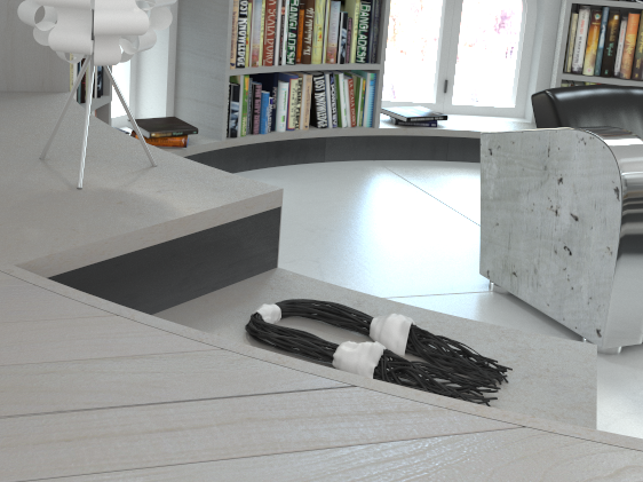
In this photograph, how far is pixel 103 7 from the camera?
1897 mm

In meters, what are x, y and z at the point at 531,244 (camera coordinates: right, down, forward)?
(0.69, 0.01, 3.40)

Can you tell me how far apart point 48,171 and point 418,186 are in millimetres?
3021

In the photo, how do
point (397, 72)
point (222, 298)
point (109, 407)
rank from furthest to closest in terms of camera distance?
point (397, 72) > point (222, 298) > point (109, 407)

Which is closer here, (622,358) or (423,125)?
(622,358)

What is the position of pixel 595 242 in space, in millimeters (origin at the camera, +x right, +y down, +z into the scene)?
(820, 0, 3119)

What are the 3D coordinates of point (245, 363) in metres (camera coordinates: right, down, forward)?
(-0.10, 0.15, 1.30)

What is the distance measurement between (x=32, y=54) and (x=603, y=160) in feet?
5.60

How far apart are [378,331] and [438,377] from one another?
0.16m

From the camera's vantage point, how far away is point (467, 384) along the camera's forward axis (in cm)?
166

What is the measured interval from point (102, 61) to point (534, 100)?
2.00 m

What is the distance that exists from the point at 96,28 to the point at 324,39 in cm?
326

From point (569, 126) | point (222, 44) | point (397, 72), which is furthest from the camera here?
point (397, 72)

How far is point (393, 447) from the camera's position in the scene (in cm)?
113

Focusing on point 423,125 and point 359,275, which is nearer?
point 359,275

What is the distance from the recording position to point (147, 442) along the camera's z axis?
1094 mm

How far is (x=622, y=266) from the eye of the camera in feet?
10.1

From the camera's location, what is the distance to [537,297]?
3.39 m

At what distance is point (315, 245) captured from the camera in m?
3.94

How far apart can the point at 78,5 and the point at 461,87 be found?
31.2 metres

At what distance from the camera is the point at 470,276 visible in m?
3.76

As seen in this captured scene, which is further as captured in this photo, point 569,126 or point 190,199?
point 569,126

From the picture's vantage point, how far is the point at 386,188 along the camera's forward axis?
4836 mm
